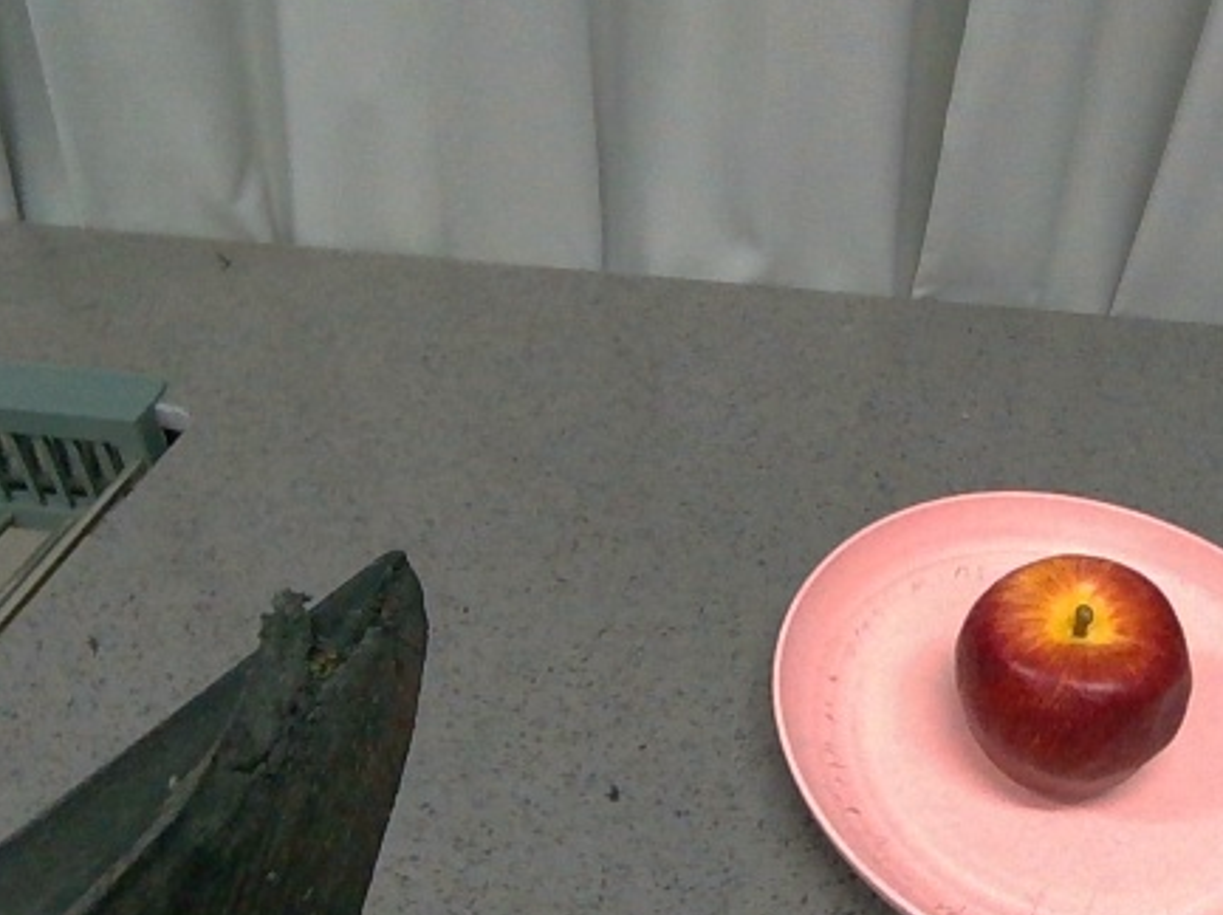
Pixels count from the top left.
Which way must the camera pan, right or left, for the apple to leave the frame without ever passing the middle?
left
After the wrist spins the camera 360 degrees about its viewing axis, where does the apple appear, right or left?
right
